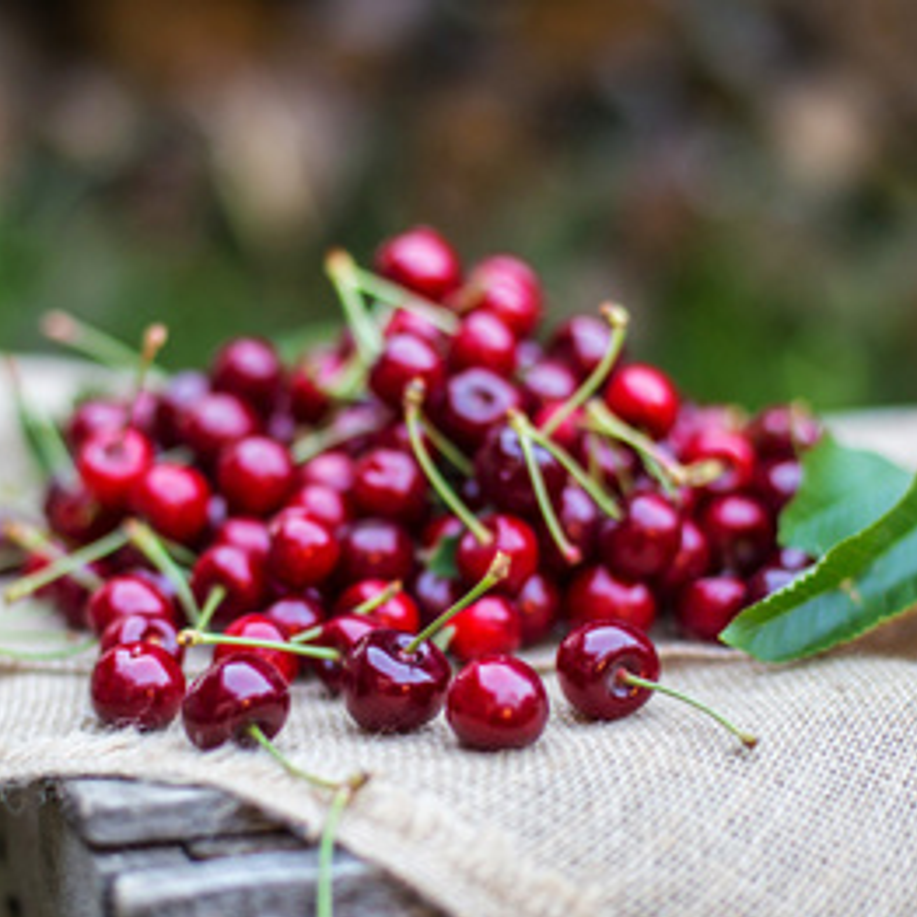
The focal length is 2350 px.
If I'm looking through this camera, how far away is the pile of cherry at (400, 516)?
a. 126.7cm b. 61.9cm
b
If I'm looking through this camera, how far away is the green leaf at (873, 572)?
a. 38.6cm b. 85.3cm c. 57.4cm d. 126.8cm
c
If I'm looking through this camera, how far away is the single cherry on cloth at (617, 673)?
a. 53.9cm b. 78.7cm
a
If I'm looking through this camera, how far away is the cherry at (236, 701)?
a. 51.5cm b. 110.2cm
a
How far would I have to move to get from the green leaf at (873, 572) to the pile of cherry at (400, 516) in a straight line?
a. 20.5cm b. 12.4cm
b
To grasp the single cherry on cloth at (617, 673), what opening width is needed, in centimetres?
2.2cm
